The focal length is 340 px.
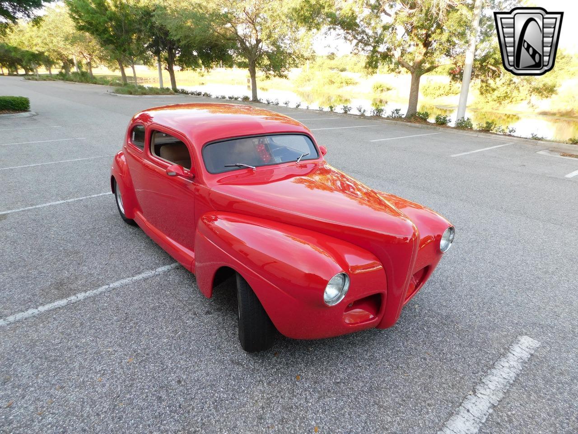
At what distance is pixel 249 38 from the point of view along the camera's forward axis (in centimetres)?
2312

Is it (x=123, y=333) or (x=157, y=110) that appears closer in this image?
(x=123, y=333)

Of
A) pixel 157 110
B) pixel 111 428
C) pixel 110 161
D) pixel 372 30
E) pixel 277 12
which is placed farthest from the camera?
pixel 277 12

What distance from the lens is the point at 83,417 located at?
2.07 m

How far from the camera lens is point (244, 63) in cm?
2595

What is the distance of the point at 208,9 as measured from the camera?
21391 mm

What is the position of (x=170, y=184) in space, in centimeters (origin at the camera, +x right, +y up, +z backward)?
(-115, 31, -328)

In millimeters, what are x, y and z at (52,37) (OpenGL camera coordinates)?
(-31779, 24024, -45406)

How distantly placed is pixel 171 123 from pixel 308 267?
2251 millimetres

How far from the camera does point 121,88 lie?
28125 millimetres

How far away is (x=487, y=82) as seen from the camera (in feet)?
53.9

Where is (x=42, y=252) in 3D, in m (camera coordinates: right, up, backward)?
(-2.86, -0.41, -3.93)

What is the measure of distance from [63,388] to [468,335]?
3.07 m

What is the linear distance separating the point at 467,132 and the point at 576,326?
13.1m

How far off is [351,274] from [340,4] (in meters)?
16.7

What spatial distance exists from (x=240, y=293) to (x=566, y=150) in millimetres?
13427

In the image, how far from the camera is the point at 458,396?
2.28m

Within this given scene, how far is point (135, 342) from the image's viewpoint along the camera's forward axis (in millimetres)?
2652

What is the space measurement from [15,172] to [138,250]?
198 inches

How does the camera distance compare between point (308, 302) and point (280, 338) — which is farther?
point (280, 338)

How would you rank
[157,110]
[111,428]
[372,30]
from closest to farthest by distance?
[111,428] < [157,110] < [372,30]

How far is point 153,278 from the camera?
11.5ft

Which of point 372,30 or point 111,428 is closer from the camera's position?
point 111,428
